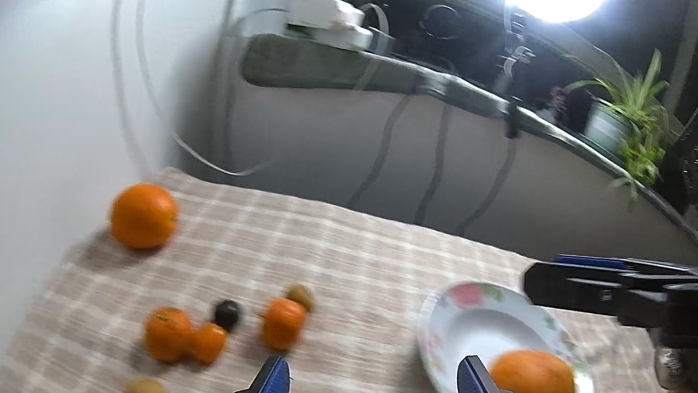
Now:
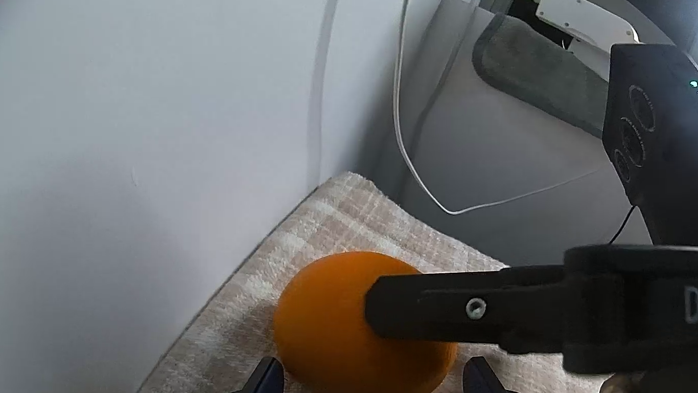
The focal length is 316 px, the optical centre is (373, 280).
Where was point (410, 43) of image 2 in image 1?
[196, 81]
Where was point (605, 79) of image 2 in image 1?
[334, 46]
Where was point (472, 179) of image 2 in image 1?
[266, 150]
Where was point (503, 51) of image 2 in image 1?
[259, 60]
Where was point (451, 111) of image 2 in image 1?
[241, 111]
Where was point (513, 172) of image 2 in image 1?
[289, 136]
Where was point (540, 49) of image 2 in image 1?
[284, 47]
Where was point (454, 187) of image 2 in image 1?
[257, 160]
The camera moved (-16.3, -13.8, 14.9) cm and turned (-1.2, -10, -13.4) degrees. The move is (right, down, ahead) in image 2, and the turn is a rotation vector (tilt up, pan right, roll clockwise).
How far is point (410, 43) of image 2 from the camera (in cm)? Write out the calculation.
Match in image 1: (196, 81)
Lens distortion: too large to triangulate
Depth by eye ≈ 23.2 cm
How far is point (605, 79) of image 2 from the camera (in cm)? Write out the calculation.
Match in image 1: (334, 46)
Lens distortion: too large to triangulate
Depth by eye ≈ 21.9 cm
